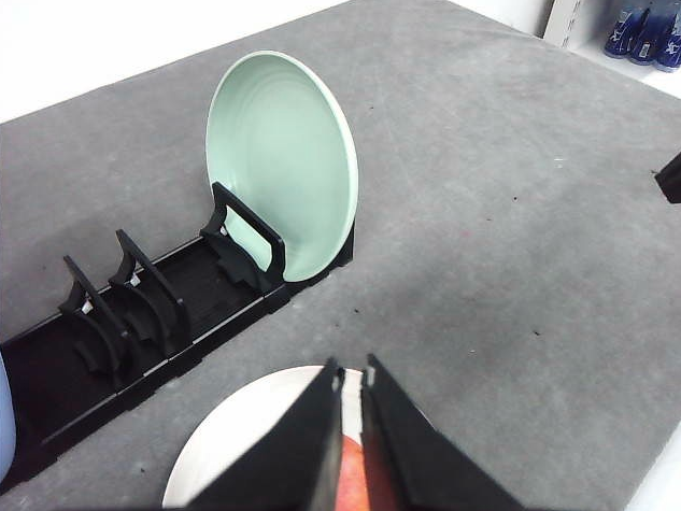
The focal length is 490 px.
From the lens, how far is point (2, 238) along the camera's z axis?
51.9 cm

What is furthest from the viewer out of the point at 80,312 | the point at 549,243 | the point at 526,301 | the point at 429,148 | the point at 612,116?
the point at 612,116

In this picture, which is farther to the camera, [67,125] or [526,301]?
[67,125]

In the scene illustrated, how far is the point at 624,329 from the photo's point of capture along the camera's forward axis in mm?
455

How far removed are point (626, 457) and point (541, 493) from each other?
0.078 m

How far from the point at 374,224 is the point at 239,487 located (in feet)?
1.566

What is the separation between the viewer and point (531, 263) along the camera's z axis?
1.668 feet

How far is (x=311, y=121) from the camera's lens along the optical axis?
41.7 centimetres

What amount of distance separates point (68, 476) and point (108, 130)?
0.438 metres

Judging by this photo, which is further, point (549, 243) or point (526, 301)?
point (549, 243)

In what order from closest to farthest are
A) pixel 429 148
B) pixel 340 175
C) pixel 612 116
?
1. pixel 340 175
2. pixel 429 148
3. pixel 612 116

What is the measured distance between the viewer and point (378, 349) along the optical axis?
44.0 cm

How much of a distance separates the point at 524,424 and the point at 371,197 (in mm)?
292

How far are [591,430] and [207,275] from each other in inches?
14.42

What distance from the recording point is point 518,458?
37.7cm

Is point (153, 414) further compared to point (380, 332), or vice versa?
point (380, 332)

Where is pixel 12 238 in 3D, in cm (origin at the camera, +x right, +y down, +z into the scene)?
(-34.1, -1.8, 51.9)

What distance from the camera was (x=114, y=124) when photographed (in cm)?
65.3

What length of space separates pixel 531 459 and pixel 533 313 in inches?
5.54

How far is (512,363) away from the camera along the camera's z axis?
0.431 metres

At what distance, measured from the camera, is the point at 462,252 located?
0.516 m

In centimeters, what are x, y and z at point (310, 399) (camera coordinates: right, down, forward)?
(-0.6, 3.0, 10.1)

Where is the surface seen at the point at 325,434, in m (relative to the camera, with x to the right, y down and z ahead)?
(-0.003, 0.032, 0.088)
